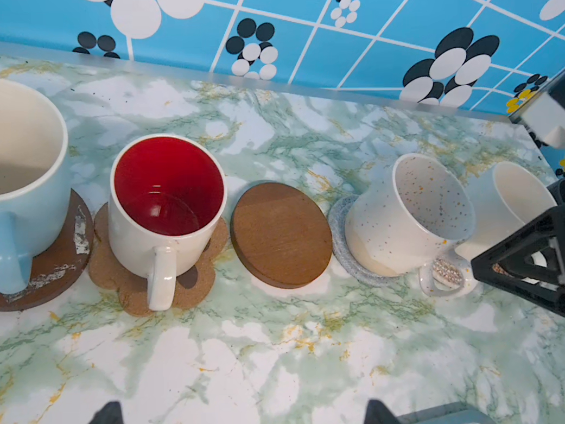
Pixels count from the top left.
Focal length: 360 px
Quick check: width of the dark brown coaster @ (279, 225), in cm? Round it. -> 11 centimetres
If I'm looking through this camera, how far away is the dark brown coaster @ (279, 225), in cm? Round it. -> 38 centimetres
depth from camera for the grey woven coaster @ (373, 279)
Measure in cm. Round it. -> 39 centimetres
